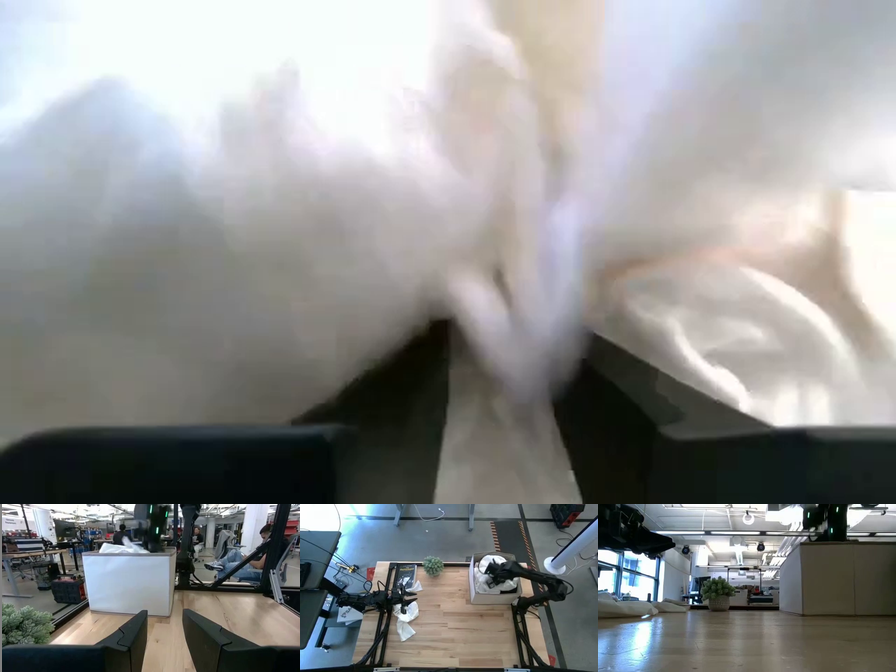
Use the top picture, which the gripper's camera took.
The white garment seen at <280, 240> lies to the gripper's left.
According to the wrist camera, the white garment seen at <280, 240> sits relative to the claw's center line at 25 mm up.
